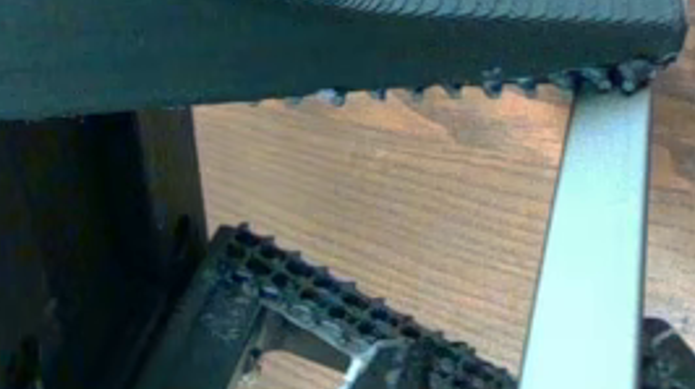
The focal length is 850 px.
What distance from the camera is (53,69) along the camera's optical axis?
0.08 metres

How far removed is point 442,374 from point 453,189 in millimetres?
137

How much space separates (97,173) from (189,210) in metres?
0.03

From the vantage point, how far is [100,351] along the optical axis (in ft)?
0.49

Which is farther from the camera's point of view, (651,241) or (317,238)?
(317,238)

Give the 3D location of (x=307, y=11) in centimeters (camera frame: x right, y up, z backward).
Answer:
(-0.3, 1.6, -7.7)

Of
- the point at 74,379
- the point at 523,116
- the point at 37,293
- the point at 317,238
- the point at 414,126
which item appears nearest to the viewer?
the point at 37,293

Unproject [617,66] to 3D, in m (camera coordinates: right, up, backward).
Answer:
(0.028, 0.013, -0.086)

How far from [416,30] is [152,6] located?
0.02m

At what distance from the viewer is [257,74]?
80 mm

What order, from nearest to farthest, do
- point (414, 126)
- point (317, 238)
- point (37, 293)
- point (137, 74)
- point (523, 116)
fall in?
point (137, 74) → point (37, 293) → point (523, 116) → point (414, 126) → point (317, 238)

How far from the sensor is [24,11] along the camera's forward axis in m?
0.07

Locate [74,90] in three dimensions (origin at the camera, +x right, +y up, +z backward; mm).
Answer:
(-23, 9, -78)

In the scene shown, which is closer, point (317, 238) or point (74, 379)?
point (74, 379)

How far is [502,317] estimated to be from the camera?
0.855 feet

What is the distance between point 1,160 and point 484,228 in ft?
0.61

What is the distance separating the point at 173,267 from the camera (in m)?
0.16

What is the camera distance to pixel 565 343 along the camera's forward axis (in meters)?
0.08

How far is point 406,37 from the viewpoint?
8.0 cm

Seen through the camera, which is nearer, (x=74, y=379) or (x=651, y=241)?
(x=74, y=379)

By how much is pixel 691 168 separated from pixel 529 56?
165mm

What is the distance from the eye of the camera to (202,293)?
163mm

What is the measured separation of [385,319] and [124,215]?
0.05 metres
